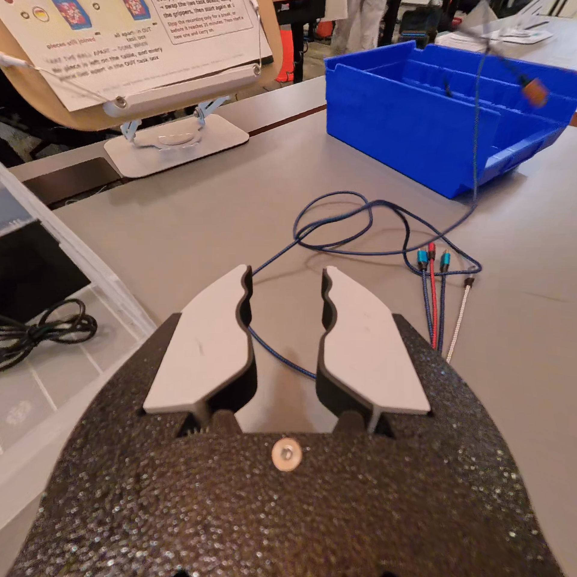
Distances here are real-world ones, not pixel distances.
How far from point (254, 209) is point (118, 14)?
23.9cm

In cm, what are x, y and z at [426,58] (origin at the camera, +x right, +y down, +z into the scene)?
(24.7, -41.1, 43.3)

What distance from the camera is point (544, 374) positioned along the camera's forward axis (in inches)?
7.49

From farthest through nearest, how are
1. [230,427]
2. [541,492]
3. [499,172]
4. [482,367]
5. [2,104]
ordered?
[2,104]
[499,172]
[482,367]
[541,492]
[230,427]

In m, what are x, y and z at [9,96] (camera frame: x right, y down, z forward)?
(-1.314, -0.905, 1.141)

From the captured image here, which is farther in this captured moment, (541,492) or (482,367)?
(482,367)

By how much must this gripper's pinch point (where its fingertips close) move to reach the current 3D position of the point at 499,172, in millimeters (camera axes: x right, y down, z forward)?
(268, -136, 163)

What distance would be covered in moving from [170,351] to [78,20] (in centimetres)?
37.2

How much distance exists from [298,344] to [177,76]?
34.9 centimetres

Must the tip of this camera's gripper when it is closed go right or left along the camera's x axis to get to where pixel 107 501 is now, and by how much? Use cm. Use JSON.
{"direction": "left", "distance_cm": 3.2}

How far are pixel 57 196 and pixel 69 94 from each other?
164mm

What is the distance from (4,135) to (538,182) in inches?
117.90

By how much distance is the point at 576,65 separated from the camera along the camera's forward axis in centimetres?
63.9

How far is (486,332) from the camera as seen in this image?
213 millimetres

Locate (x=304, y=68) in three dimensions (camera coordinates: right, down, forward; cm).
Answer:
(21.4, -297.5, 328.1)

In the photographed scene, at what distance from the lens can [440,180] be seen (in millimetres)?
324

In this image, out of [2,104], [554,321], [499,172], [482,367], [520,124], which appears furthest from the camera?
[2,104]

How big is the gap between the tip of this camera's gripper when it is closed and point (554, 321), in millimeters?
254

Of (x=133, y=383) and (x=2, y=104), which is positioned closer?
(x=133, y=383)

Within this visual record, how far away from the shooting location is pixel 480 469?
0.050m

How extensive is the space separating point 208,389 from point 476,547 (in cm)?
6.0

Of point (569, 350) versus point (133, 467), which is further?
point (569, 350)

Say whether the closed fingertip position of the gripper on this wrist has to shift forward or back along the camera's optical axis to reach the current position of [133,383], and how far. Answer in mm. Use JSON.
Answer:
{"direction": "back", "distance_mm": 77}

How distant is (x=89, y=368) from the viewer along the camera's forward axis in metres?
0.199

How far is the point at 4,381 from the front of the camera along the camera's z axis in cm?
19.3

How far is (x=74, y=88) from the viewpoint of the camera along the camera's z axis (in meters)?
0.244

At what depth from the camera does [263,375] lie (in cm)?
19.4
